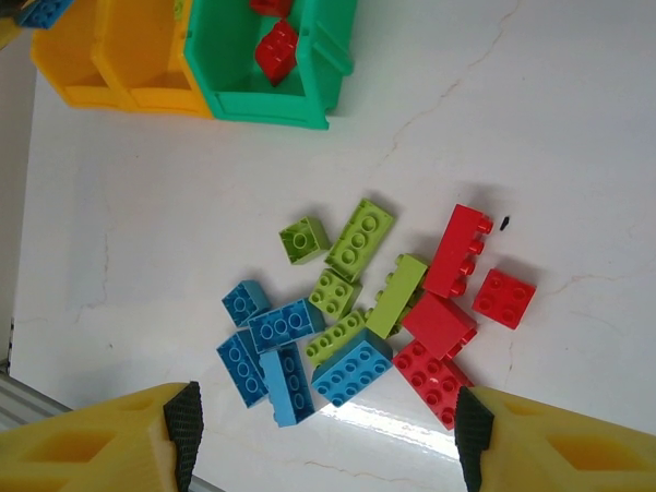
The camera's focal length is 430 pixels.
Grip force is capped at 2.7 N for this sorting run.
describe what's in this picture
Toy building bricks in blue, lime green and red are scattered on a pale, cracked-looking surface, with yellow-orange and green bins at the top and two yellow gripper fingers at the bottom.
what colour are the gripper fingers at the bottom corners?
yellow with black pads
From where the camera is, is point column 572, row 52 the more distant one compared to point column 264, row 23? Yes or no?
no
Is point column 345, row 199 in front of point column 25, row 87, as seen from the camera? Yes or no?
yes
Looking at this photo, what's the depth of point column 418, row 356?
31.4cm
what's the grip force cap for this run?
The grip force cap is 2.7 N.
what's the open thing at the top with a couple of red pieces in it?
It's a green plastic storage bin.
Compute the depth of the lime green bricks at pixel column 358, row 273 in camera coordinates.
34.8cm
